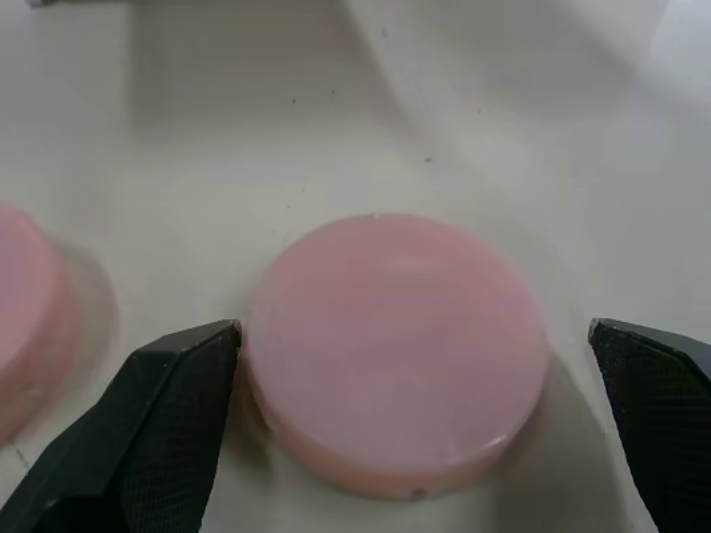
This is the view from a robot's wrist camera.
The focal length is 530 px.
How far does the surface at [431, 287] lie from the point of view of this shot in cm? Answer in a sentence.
The distance between the camera and the surface at [431, 287] comes out to 9.7 centimeters.

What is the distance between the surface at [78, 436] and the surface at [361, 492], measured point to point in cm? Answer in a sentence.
Going straight from the surface at [78, 436] to the surface at [361, 492] covers 4.6 centimeters.

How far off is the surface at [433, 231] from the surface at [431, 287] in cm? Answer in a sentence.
Going straight from the surface at [431, 287] to the surface at [433, 231] covers 1.4 centimeters.

